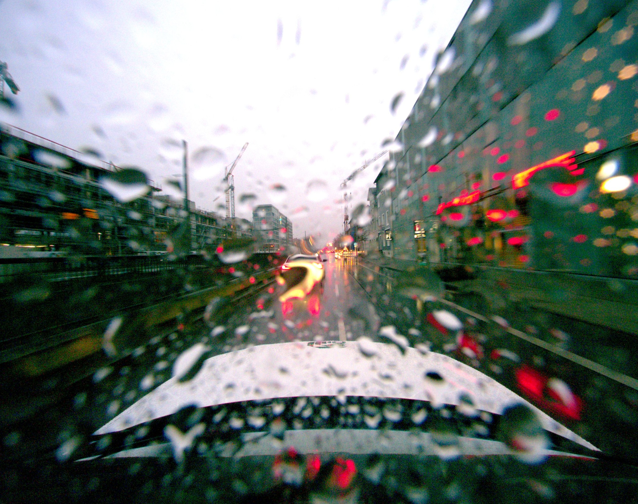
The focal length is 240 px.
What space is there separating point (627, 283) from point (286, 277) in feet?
38.3

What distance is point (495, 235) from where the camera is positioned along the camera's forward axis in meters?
14.4

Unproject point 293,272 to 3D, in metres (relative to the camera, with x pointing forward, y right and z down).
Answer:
(9.77, -1.25, 0.88)

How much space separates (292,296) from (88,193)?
58180 millimetres

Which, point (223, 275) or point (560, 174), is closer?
point (223, 275)

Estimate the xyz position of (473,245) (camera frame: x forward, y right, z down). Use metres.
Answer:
(16.70, 10.49, -0.31)

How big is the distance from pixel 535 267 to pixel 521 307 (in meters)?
7.89

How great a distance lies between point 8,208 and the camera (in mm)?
34345

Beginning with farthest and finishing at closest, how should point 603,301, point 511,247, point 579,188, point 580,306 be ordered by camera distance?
1. point 511,247
2. point 579,188
3. point 580,306
4. point 603,301

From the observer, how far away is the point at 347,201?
128 feet

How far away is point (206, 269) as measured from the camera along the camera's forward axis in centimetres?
660

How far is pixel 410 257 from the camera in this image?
30.4 metres

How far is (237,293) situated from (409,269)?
13358 millimetres

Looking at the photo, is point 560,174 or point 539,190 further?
point 539,190

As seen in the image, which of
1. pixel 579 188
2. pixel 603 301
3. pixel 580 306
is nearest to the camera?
pixel 603 301

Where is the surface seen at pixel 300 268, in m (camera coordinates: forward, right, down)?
(9.77, -0.94, 0.73)

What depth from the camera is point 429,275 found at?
535 inches

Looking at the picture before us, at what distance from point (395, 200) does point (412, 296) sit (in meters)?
31.4

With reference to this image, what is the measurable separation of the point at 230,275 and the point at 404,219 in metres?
29.1

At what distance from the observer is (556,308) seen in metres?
5.75

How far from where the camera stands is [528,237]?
39.5ft

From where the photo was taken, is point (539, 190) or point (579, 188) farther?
point (539, 190)

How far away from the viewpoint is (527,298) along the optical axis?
6.93 metres
